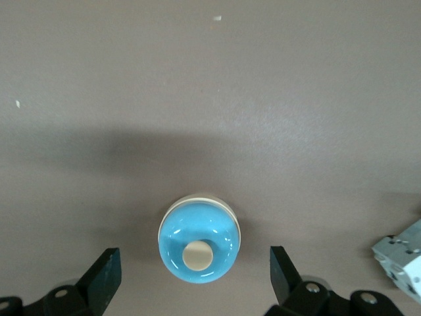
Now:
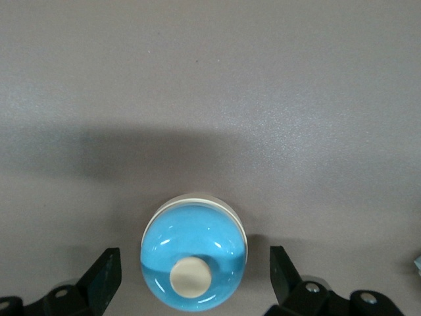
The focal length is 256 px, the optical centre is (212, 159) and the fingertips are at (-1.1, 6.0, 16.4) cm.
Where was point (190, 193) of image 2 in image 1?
[196, 193]
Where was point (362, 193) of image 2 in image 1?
[331, 194]
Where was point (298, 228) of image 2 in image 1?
[281, 221]
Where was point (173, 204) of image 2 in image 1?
[184, 202]
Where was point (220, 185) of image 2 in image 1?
[219, 187]
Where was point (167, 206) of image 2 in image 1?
[178, 203]
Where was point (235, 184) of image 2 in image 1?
[232, 187]
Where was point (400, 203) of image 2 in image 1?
[361, 202]
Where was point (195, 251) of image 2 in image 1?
[200, 237]
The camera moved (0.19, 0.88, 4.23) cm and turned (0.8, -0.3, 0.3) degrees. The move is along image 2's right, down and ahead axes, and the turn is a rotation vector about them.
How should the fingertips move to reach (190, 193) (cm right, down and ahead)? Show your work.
Same point in image 1: (196, 193)
Lens distortion: small
With the camera's turn undone = (196, 193) rotated by (-0.8, 0.3, -0.3) degrees = (198, 197)
Parallax in x = 198 − 190 = 8 px, too small to triangulate
Depth by eye ≈ 15.8 cm
Right of the camera = (x − centre x) × depth / focal length = (190 − 212) × 15.8 / 256 = -1.4 cm
Down from the camera = (y − centre y) × depth / focal length = (193 − 159) × 15.8 / 256 = 2.1 cm
From the fingertips = (right, down, depth) − fingertips = (-1.4, 2.1, 15.8) − (-1.1, 6.0, 16.4) = (-0.3, -3.9, -0.6) cm
Between the fingers? no
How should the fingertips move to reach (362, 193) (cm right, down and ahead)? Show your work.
Same point in image 1: (331, 194)
Lens distortion: small
With the camera's turn undone = (331, 194) rotated by (-0.8, 0.3, -0.3) degrees = (333, 197)
Parallax in x = 333 − 362 = -29 px
Pixels from centre = 333 − 212 = 121 px
Depth = (focal length × move right − pixels from centre × move ahead) / parallax = (256 × 0.19 − 121 × 4.23) / (-29) = (48.64 − 511.83) / (-29) = -463.19 / (-29) = 16.0 cm
Right of the camera = (x − centre x) × depth / focal length = (362 − 212) × 16.0 / 256 = 9.4 cm
Down from the camera = (y − centre y) × depth / focal length = (193 − 159) × 16.0 / 256 = 2.1 cm
From the fingertips = (right, down, depth) − fingertips = (9.4, 2.1, 16.0) − (-1.1, 6.0, 16.4) = (10.5, -3.9, -0.4) cm
Between the fingers? no
